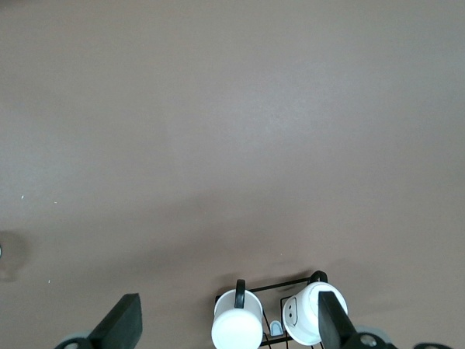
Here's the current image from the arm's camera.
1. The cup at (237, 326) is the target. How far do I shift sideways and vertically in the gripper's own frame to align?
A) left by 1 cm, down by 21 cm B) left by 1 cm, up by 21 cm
A) left by 1 cm, down by 21 cm
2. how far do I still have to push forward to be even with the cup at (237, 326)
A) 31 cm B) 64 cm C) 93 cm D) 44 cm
A) 31 cm
